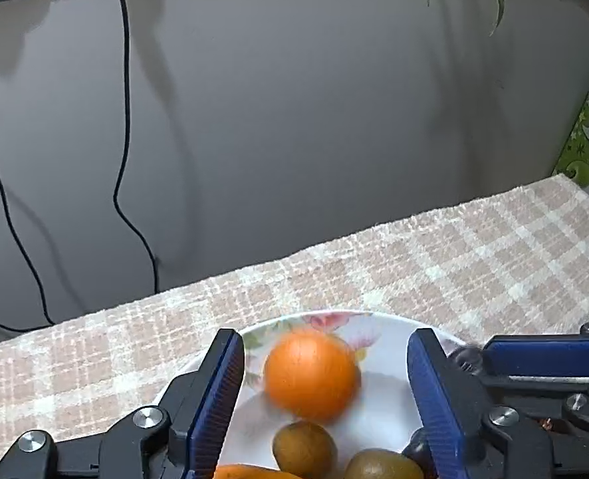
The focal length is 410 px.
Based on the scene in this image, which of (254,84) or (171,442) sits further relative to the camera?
(254,84)

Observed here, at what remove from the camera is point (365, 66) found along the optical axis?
1.260 ft

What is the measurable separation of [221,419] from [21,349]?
0.569 feet

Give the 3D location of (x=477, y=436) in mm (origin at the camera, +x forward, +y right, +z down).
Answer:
(70, 36, 40)

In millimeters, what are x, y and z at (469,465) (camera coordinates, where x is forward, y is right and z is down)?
(66, 33, 45)

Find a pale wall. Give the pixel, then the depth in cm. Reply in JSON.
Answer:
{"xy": [301, 90], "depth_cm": 37.8}

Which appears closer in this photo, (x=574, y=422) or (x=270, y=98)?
(x=574, y=422)

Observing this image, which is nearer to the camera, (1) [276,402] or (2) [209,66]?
(1) [276,402]

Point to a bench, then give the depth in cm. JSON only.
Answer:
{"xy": [467, 249], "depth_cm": 26.6}

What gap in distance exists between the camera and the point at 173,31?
0.288 metres

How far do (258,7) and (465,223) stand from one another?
0.241m

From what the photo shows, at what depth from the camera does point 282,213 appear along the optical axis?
47.9 centimetres

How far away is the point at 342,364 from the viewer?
15.6 centimetres

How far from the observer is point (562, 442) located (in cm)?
6.6

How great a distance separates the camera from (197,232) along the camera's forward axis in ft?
1.462

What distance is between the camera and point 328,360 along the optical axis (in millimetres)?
156

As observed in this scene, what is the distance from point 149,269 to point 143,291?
36mm

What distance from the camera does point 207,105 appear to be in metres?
0.349

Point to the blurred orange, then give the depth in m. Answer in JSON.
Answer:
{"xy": [310, 374], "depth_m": 0.153}

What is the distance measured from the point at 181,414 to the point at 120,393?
5.00 inches
